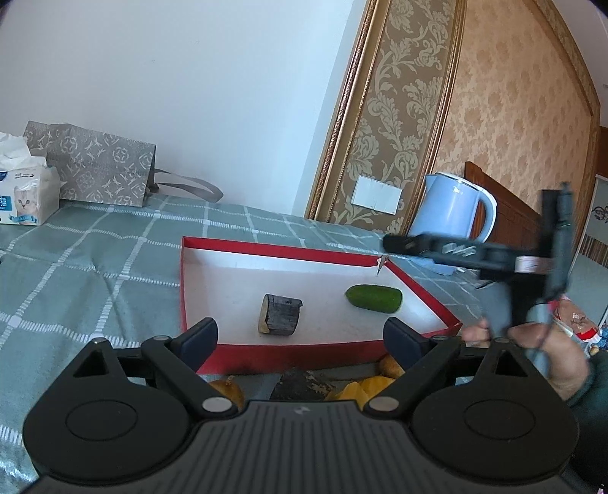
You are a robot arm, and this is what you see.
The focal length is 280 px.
* **the spot at pixel (312, 101) depth estimate:** 77 centimeters.
* **the spot at pixel (232, 420)/the spot at pixel (518, 200) farther from lens:** The spot at pixel (518, 200).
* **depth order the spot at pixel (464, 260) vs the spot at pixel (231, 246) - farther:** The spot at pixel (231, 246).
* **Euclidean distance the spot at pixel (231, 246) to the spot at pixel (464, 260):** 27 centimeters.
* **the spot at pixel (387, 122) depth value:** 77 centimeters.
* **camera depth of the spot at pixel (326, 101):** 75 centimeters.
